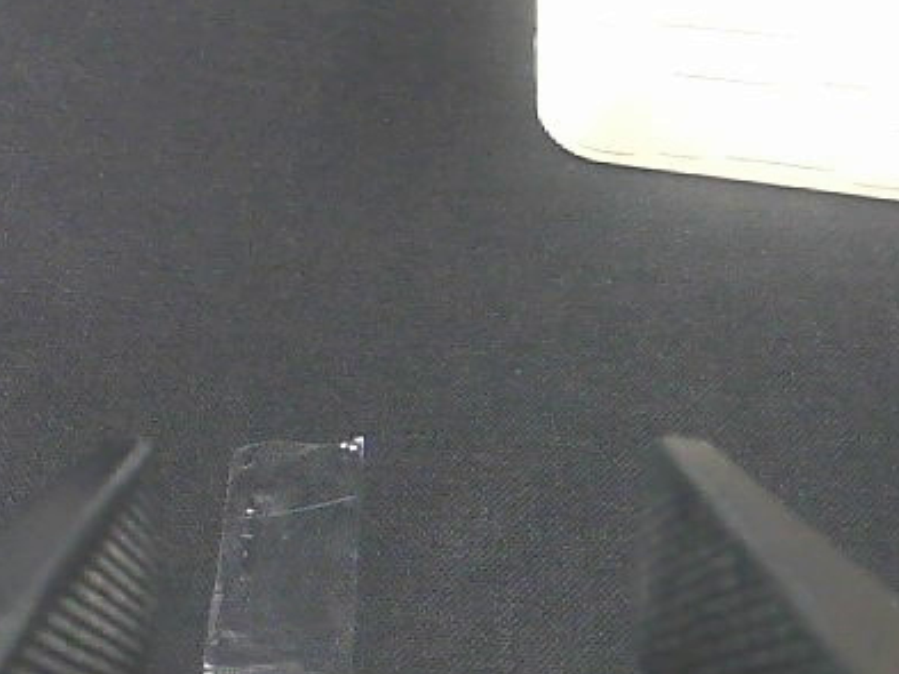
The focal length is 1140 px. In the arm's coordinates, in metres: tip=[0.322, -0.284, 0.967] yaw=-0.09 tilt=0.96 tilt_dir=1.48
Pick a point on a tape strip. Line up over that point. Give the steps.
Tape strip: at (284, 611)
Where the gripper would land: below the picture
Offset right in the picture: about -0.027 m
Offset up in the picture: about 0.058 m
Picture right, in the arm's axes = (cos(yaw), sin(yaw)) = (cos(-0.09), sin(-0.09)) = (0.996, -0.090)
Picture up, in the arm's axes = (-sin(yaw), cos(yaw)) = (0.090, 0.996)
Move = offset right * picture right + offset up * picture up = -0.027 * (0.996, -0.090) + 0.058 * (0.090, 0.996) = (-0.022, 0.060) m
Target = tip + move = (0.322, -0.284) + (-0.022, 0.060) = (0.300, -0.224) m
Distance to move = sqrt((-0.022)^2 + 0.060^2) = 0.064 m
Lined up before moving (within 0.02 m)? 0.064 >= 0.02, so no
